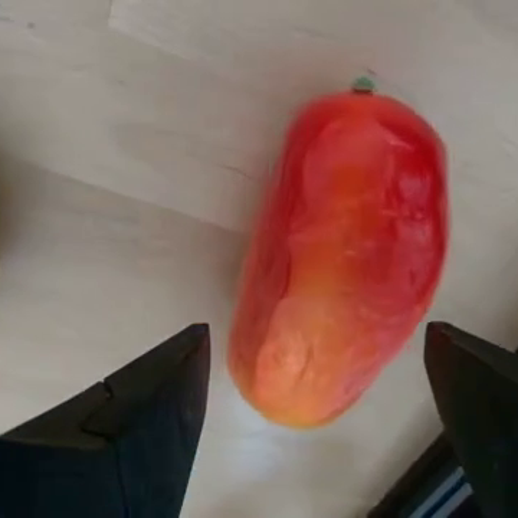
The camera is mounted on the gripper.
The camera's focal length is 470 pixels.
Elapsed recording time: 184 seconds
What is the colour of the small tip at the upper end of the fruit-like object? The small tip is green.
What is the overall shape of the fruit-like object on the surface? It is elongated with rounded ends.
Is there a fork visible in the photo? No, there is not.
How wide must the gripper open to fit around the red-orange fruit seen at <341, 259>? Approx. 5.3 cm.
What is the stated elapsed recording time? 184 seconds
